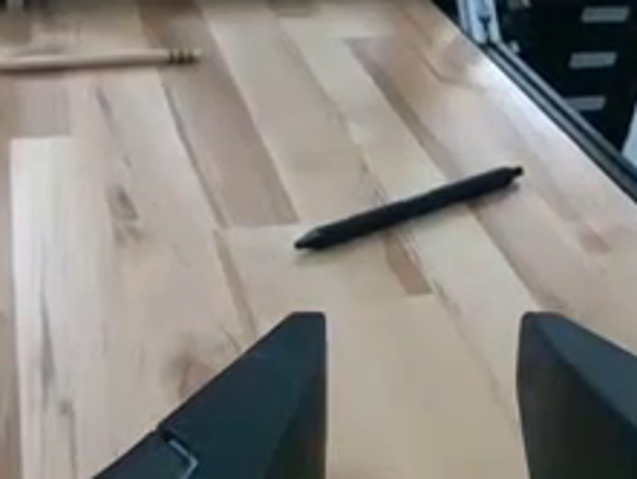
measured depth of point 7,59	0.578 metres
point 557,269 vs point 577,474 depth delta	0.355 metres
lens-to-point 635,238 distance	0.469 metres
